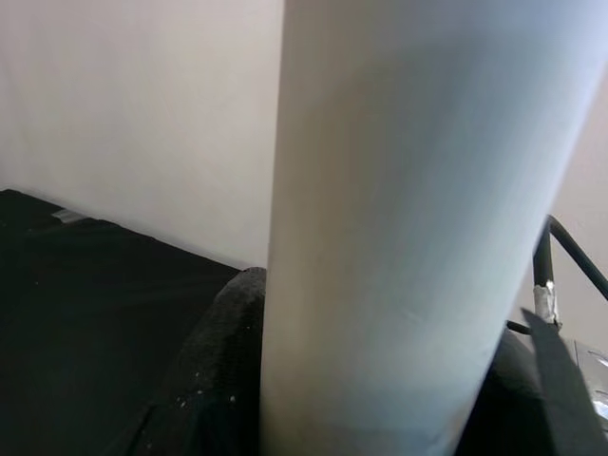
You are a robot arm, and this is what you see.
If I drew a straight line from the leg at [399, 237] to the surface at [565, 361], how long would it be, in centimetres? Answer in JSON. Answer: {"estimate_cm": 3.7}
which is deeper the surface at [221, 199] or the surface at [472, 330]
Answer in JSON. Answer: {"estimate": "surface at [221, 199]"}
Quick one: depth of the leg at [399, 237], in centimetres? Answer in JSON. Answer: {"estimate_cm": 5.6}
